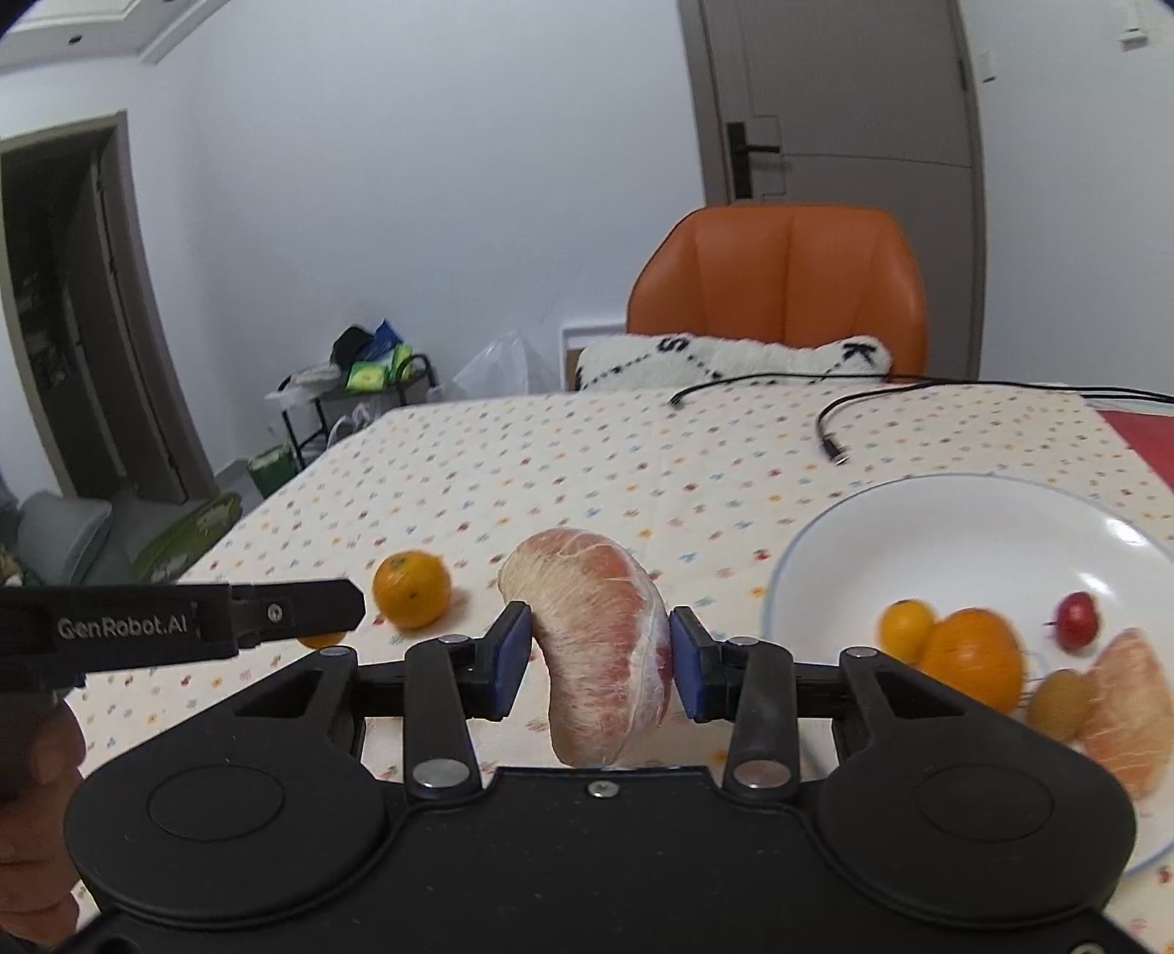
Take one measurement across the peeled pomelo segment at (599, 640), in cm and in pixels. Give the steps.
Real span ≈ 3.2 cm
Edges: (544, 659), (669, 617)
Span in pixels = √((669 - 544)² + (659 - 617)²) = 132 px
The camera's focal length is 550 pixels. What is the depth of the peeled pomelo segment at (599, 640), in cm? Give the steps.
Depth = focal length × real span / span in pixels = 550 × 3.2 / 132 = 13.3 cm
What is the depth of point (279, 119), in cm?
149.0
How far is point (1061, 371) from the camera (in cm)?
95.8
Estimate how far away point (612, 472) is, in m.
0.370
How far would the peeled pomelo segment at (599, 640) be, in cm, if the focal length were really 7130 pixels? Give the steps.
Depth = focal length × real span / span in pixels = 7130 × 3.2 / 132 = 172.8 cm
